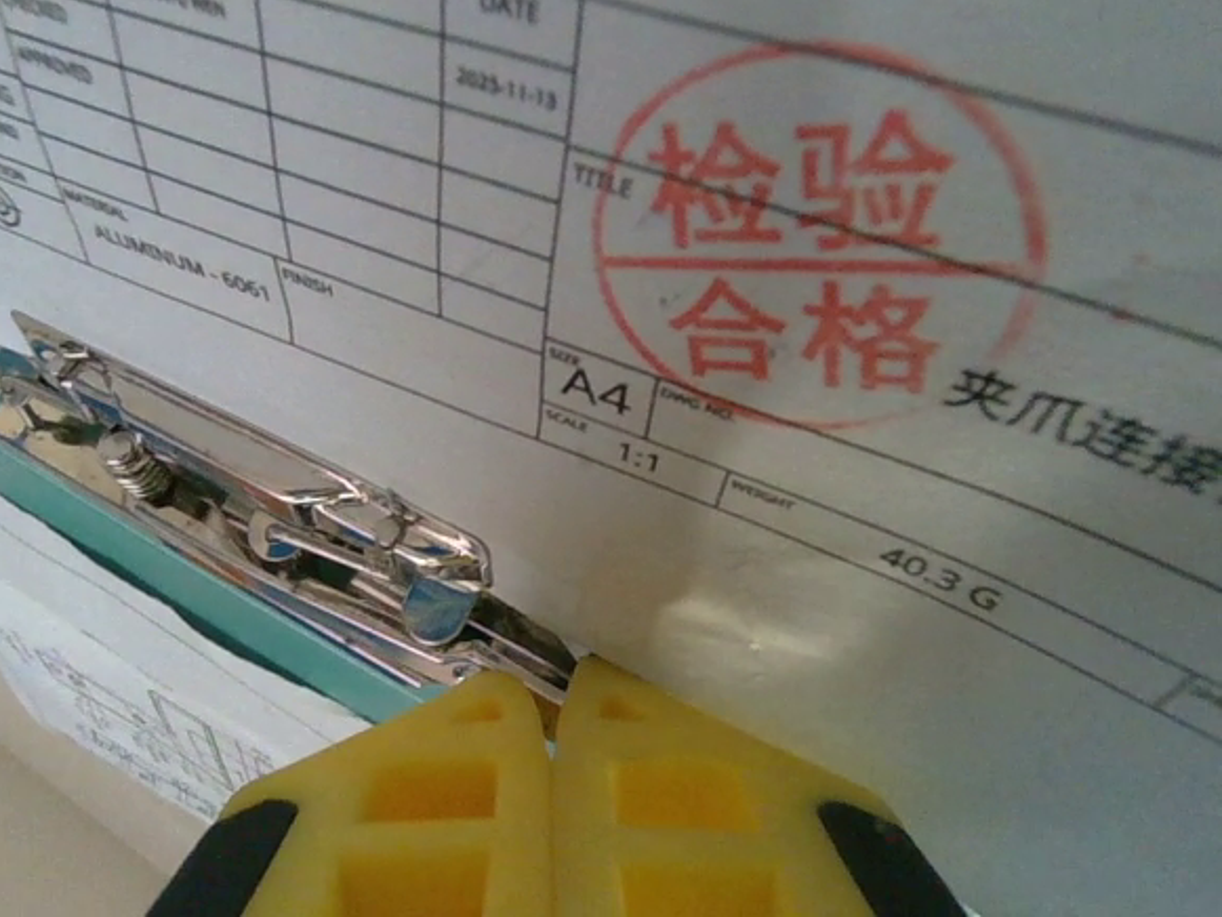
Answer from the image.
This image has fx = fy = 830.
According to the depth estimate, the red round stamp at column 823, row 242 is 0.05 meters from the camera.
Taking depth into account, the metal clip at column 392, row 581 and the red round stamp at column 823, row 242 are 0.07 meters apart.
